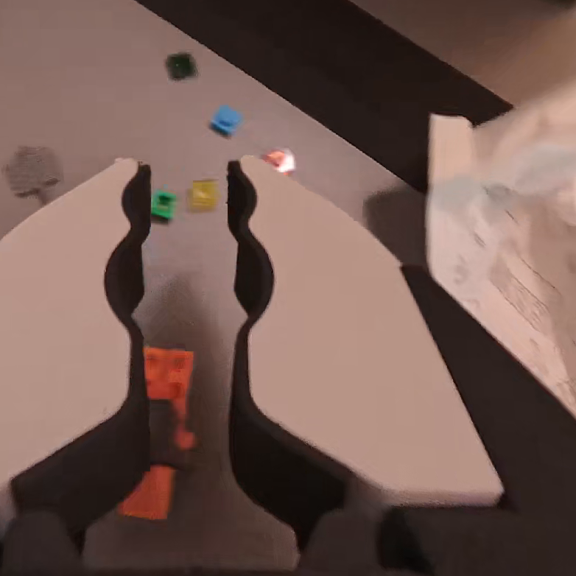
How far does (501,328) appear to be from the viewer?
0.642 feet

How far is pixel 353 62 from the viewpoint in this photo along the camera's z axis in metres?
0.210

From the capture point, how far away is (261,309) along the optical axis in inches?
3.81

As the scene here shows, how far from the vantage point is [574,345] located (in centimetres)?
20.4

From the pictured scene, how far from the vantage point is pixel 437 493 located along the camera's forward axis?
0.232 feet

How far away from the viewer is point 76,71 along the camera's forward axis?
0.615ft

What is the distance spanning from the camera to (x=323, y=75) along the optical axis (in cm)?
20.7

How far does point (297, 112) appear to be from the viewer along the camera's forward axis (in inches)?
7.97

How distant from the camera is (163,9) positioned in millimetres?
197
